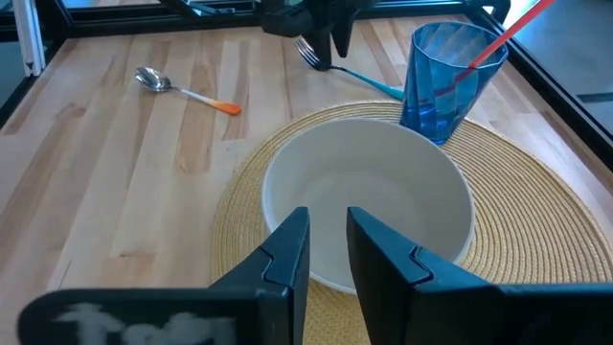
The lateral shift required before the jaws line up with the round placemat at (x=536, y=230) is 213 mm right.
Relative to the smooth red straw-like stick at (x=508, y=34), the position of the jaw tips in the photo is lower.
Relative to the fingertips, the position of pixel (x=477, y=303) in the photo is lower.
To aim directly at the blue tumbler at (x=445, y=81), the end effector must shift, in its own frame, up.
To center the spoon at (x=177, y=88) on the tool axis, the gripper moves 192 mm left and 10 mm up.
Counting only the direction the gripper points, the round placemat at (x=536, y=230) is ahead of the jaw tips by 163 mm.
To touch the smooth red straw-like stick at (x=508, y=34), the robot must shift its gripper 136 mm right, 70 mm up and 148 mm forward.
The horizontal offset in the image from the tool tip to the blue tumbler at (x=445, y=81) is 124 mm right.
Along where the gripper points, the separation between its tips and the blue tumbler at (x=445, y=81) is 211 mm.
